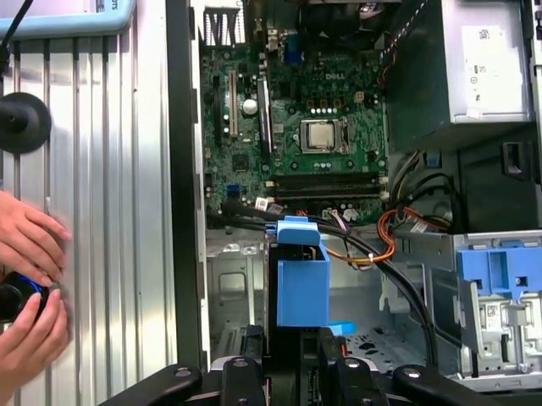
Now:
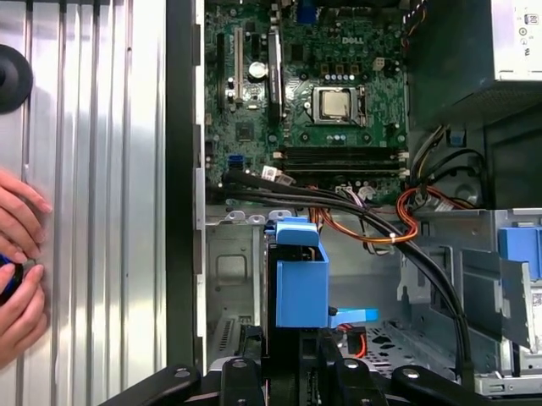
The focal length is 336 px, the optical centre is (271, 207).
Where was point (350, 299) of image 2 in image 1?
[339, 310]
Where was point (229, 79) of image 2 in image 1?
[225, 116]
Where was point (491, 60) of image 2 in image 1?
[447, 106]
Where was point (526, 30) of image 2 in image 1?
[476, 78]
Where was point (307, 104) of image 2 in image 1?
[296, 136]
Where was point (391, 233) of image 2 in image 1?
[370, 253]
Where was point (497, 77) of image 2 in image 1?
[453, 120]
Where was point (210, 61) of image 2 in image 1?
[207, 100]
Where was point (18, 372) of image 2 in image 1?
[46, 382]
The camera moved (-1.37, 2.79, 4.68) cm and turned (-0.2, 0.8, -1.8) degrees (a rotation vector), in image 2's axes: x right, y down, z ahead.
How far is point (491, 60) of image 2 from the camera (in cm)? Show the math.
Match in image 1: (447, 106)
Lens distortion: small
With the camera's turn undone = (447, 106) rotated by (0.2, -0.8, 1.8) degrees = (444, 111)
Parallax in y = 111 - 60 = 51 px
Pixels from centre = 111 - 207 = -96 px
Depth = (focal length · move down - pixels from centre · move ahead) / parallax = (336 · 2.79 - (-96) · 4.68) / 51 = (937.44 - (-449.28)) / 51 = 1386.72 / 51 = 27.2 cm
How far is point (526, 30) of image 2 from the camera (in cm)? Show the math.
Match in image 1: (476, 78)
Lens distortion: small
With the camera's turn undone = (476, 78) rotated by (0.2, -0.8, 1.8) degrees = (474, 84)
Parallax in y = 84 - 30 = 54 px
Pixels from centre = 84 - 207 = -123 px
Depth = (focal length · move down - pixels from centre · move ahead) / parallax = (336 · 2.79 - (-123) · 4.68) / 54 = (937.44 - (-575.64)) / 54 = 1513.08 / 54 = 28.0 cm
